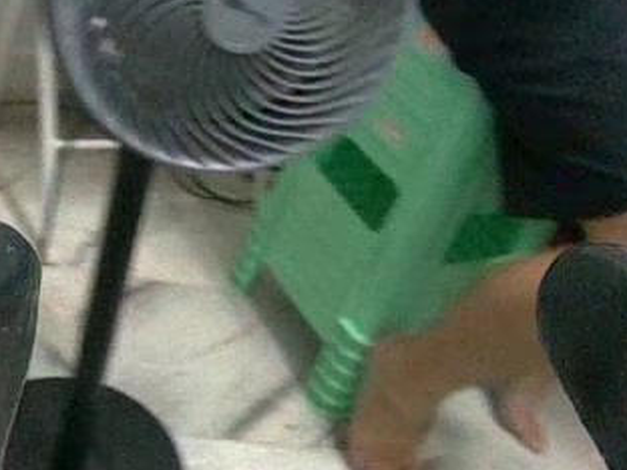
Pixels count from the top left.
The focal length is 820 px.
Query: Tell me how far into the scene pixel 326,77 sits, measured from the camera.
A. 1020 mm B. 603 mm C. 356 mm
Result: B.
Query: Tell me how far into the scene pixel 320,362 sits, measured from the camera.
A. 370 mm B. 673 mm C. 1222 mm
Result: C.
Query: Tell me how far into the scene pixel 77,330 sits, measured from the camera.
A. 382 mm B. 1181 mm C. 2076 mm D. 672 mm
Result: B.
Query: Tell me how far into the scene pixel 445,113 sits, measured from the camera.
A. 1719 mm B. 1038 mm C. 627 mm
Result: B.
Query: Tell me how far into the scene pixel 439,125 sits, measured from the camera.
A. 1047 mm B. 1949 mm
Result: A.
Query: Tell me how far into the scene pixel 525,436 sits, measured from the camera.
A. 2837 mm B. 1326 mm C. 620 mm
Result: B.
